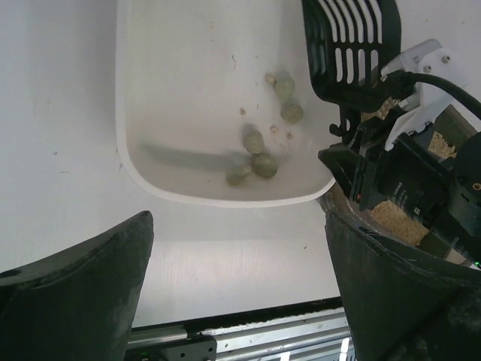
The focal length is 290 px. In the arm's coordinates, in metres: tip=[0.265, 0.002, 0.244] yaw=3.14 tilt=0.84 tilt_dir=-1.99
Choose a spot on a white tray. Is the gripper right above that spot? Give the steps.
White tray: at (194, 58)
Spot straight below the gripper: (164, 176)
Offset right in the image ≈ 0.043 m
Offset up in the image ≈ 0.142 m
Image right, in the arm's axes = (cos(yaw), sin(yaw)) = (cos(3.14), sin(3.14)) = (-1.000, 0.002)
Image up, in the arm's axes = (-sin(yaw), cos(yaw)) = (-0.002, -1.000)
Move = offset right × image right + offset up × image up = 0.043 × (-1.000, 0.002) + 0.142 × (-0.002, -1.000) = (-0.043, -0.142) m
Goal = tip + move = (0.265, 0.002) + (-0.043, -0.142) = (0.222, -0.140) m
Length of the move = √((-0.043)² + (-0.142)²) = 0.148 m
Lined up (within 0.02 m)? 0.148 ≥ 0.02, so no
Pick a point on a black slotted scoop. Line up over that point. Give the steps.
Black slotted scoop: at (353, 35)
Spot straight below the gripper: (164, 176)
Offset right in the image ≈ 0.152 m
Offset up in the image ≈ 0.135 m
Image right, in the arm's axes = (cos(yaw), sin(yaw)) = (cos(3.14), sin(3.14)) = (-1.000, 0.002)
Image up, in the arm's axes = (-sin(yaw), cos(yaw)) = (-0.002, -1.000)
Move = offset right × image right + offset up × image up = 0.152 × (-1.000, 0.002) + 0.135 × (-0.002, -1.000) = (-0.152, -0.135) m
Goal = tip + move = (0.265, 0.002) + (-0.152, -0.135) = (0.113, -0.133) m
Length of the move = √((-0.152)² + (-0.135)²) = 0.203 m
Already lined up (within 0.02 m)? 0.203 ≥ 0.02, so no
